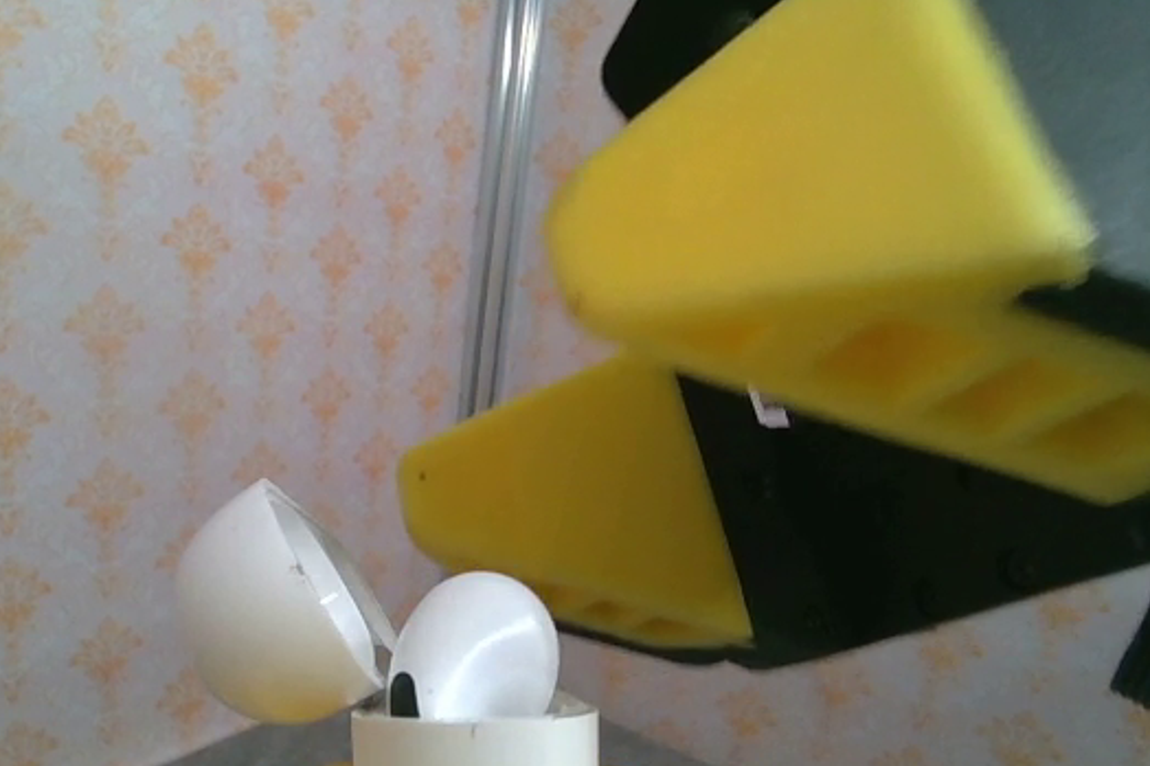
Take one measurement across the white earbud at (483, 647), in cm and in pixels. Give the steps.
Actual size: about 1.4 cm
Endpoints: (396, 647), (558, 647)
Size in pixels = 558 - 396 = 162 px
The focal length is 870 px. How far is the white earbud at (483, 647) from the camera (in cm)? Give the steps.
Depth = focal length * actual size / size in pixels = 870 * 1.4 / 162 = 7.5 cm
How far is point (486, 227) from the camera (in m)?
0.879
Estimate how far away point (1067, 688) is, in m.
0.646
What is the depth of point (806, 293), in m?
0.065
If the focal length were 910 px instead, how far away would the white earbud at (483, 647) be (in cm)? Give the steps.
Depth = focal length * actual size / size in pixels = 910 * 1.4 / 162 = 7.9 cm
